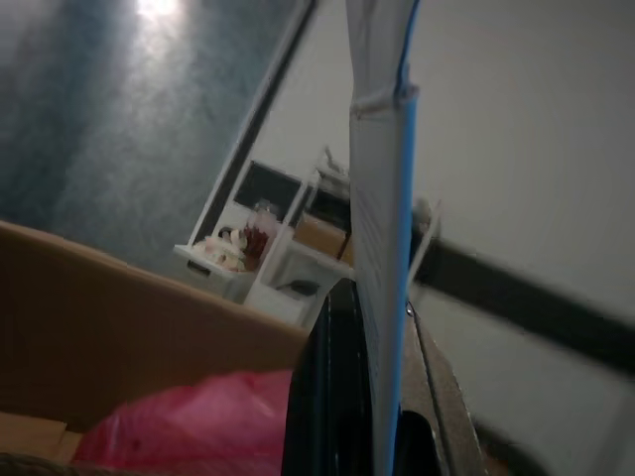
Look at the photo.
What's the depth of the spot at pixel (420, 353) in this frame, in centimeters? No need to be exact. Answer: About 8 cm
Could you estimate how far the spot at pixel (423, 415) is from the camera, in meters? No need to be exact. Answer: About 0.07 m
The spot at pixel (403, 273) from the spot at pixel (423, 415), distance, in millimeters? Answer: About 24 mm
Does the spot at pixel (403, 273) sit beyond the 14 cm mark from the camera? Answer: No
